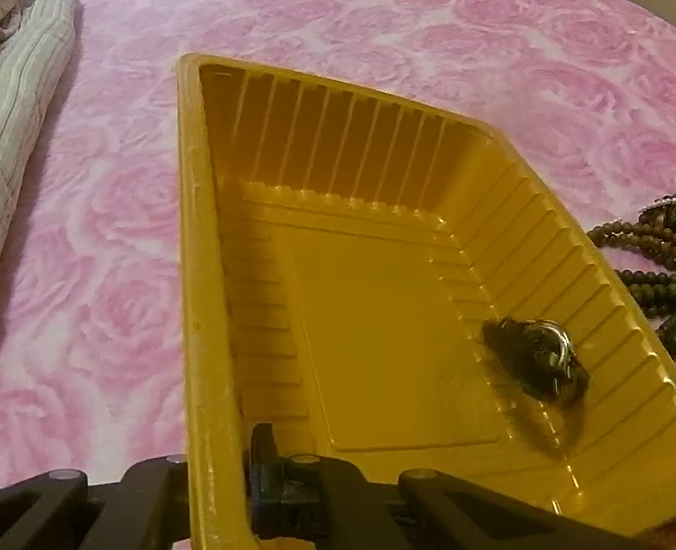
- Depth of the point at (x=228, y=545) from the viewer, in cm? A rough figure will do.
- 9 cm
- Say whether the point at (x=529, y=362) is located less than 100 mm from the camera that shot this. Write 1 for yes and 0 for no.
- 0
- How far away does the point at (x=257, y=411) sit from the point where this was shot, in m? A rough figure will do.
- 0.19 m
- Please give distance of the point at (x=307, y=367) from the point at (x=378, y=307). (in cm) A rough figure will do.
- 6 cm
